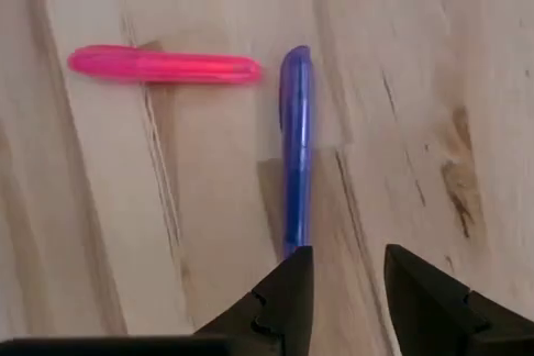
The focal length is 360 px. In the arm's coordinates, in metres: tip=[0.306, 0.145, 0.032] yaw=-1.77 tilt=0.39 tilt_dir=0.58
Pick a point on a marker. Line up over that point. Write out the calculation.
Marker: pixel (296, 110)
Spot straight below the gripper: (371, 234)
Gap right in the picture ≈ -0.030 m
Gap up in the picture ≈ 0.051 m
Picture right, in the arm's axes = (cos(yaw), sin(yaw)) = (cos(-1.77), sin(-1.77)) = (-0.198, -0.980)
Picture up, in the arm's axes = (-sin(yaw), cos(yaw)) = (0.980, -0.198)
Move = gap right · picture right + gap up · picture up = -0.030 · (-0.198, -0.980) + 0.051 · (0.980, -0.198) = (0.056, 0.019) m
Target = tip + move = (0.306, 0.145) + (0.056, 0.019) = (0.362, 0.164) m
Length of the move = √(0.056² + 0.019²) = 0.059 m
Lined up before moving (within 0.02 m)? 0.059 ≥ 0.02, so no
